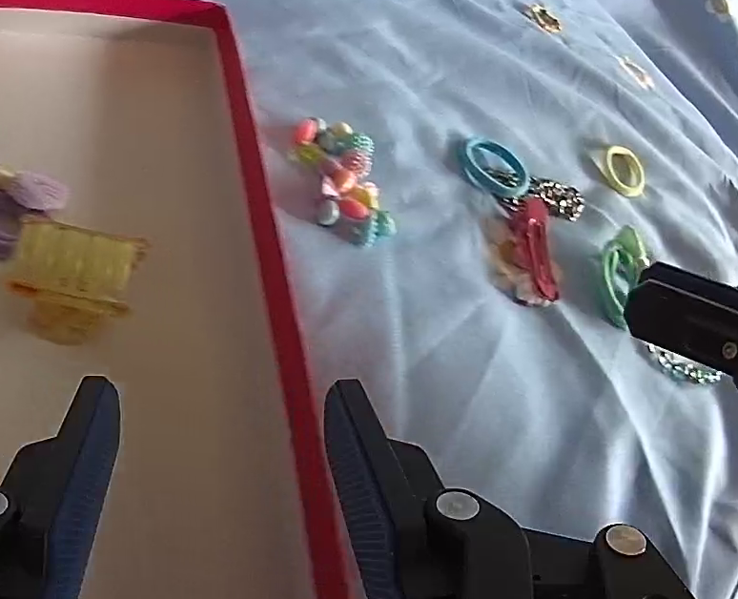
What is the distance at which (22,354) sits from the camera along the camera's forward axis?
0.517 ft

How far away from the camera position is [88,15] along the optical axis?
0.226 m

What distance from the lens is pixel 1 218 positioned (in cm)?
16.6

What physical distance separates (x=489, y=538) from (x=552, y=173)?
11.32 inches

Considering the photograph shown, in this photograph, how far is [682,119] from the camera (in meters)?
0.454

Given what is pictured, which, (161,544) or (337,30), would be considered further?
(337,30)

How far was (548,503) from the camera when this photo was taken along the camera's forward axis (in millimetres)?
199

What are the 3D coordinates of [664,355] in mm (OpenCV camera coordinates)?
(153, 31, 275)

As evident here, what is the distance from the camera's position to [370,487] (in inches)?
3.40

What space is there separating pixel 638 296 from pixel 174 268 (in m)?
0.156

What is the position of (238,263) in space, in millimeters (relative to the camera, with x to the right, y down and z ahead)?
(-47, -13, 208)

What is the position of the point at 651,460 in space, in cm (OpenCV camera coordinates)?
(12.5, 6.9, 22.7)

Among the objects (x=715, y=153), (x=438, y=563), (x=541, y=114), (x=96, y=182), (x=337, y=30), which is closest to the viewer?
(x=438, y=563)

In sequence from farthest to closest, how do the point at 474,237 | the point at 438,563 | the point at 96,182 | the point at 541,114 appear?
the point at 541,114, the point at 474,237, the point at 96,182, the point at 438,563

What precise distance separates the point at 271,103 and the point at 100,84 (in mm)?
81

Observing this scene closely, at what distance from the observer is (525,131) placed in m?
0.336

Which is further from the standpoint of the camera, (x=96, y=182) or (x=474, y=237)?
(x=474, y=237)

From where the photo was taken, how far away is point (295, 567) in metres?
0.160

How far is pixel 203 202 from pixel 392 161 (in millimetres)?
100

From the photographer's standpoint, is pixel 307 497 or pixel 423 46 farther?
pixel 423 46

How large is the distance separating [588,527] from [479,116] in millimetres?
225

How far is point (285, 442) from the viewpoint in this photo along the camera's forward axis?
179 mm

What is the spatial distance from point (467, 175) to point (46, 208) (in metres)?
0.202
